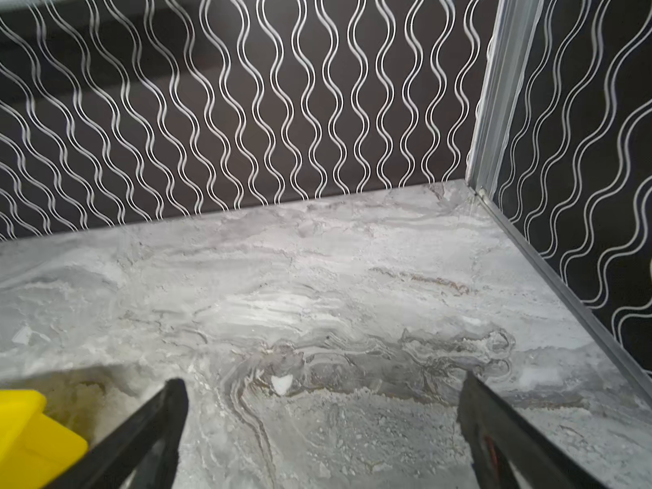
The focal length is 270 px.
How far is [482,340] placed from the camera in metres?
0.27

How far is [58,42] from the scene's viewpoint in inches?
15.56

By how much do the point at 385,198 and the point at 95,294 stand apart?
0.46 m

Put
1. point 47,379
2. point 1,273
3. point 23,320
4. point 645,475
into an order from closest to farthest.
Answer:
point 645,475, point 47,379, point 23,320, point 1,273

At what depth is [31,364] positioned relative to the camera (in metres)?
0.32

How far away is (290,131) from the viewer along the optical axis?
47.0 centimetres

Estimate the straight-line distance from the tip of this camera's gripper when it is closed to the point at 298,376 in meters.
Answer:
0.19

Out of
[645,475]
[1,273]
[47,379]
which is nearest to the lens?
[645,475]

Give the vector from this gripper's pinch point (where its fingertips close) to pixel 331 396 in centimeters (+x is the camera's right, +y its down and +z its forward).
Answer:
(0.6, 8.0, 15.5)

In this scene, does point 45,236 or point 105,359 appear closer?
point 105,359

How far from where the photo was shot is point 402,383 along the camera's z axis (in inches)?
9.85

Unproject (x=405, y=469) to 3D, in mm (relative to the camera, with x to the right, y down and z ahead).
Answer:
(59, 156, 207)

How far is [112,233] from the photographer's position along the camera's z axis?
0.51 meters

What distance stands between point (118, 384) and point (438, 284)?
1.191 feet

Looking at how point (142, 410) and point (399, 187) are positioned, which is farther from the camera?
point (399, 187)

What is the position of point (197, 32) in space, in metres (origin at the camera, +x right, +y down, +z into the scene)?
(-0.187, -0.289, 0.390)

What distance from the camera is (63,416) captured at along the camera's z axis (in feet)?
0.88

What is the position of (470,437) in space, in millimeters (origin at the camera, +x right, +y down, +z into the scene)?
(47, 59, 91)

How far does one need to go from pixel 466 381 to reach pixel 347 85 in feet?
1.44

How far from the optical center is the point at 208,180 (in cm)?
52.0

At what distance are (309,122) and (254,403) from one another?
1.289 ft

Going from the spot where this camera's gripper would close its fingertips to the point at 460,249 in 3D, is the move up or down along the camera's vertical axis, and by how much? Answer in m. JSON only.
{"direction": "up", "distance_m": 0.043}

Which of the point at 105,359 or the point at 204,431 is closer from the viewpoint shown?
the point at 204,431

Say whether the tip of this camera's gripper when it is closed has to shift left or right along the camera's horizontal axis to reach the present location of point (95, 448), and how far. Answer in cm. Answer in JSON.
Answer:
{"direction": "left", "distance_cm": 5.3}

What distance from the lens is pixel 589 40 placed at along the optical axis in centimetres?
28.2

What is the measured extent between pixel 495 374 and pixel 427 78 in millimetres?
394

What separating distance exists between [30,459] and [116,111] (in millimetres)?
456
